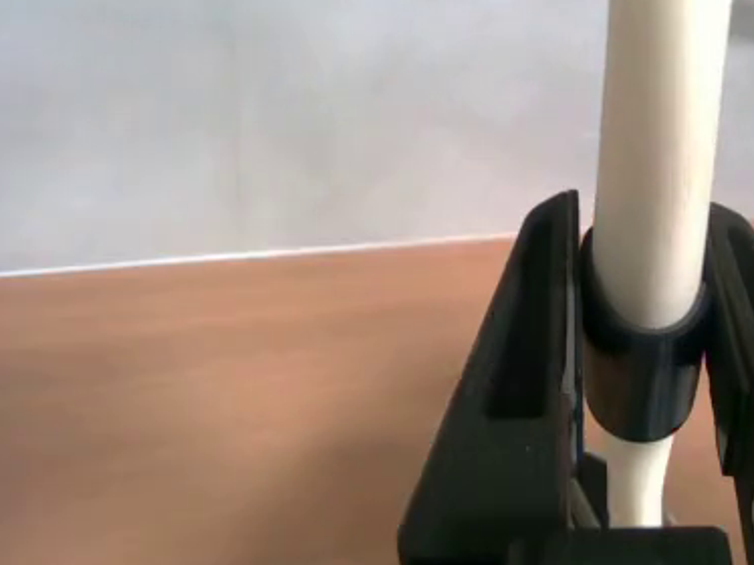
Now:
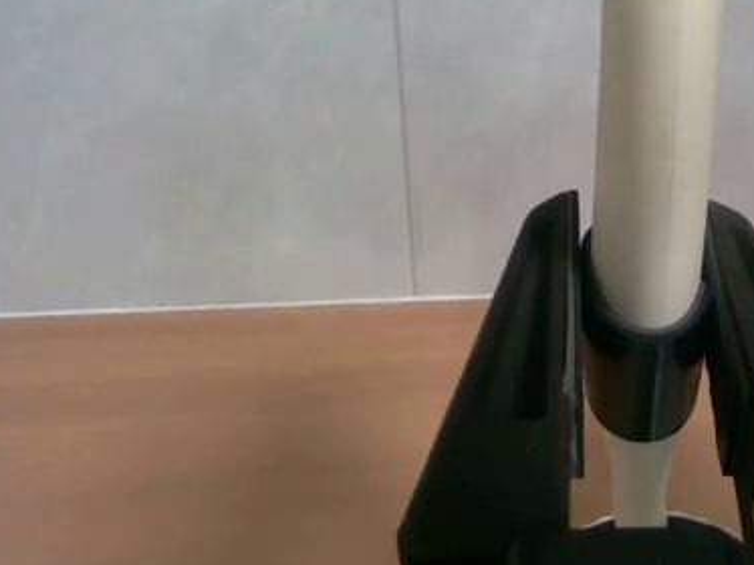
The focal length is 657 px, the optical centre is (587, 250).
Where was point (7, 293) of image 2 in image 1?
out of view
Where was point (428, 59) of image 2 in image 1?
[252, 11]
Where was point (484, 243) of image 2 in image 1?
[310, 198]
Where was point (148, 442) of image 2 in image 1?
out of view
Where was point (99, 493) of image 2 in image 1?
out of view
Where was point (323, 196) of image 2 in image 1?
[125, 151]
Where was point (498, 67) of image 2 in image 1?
[329, 23]
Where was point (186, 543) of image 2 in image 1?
[19, 537]
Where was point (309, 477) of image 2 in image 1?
[153, 451]
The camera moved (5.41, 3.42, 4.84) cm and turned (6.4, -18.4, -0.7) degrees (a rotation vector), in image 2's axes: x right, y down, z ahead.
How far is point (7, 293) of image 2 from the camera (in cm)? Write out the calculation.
Match in image 1: out of view, so can't triangulate
Estimated depth ≈ 68.2 cm
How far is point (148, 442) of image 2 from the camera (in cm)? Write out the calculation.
Match in image 1: out of view, so can't triangulate
Estimated depth ≈ 53.1 cm
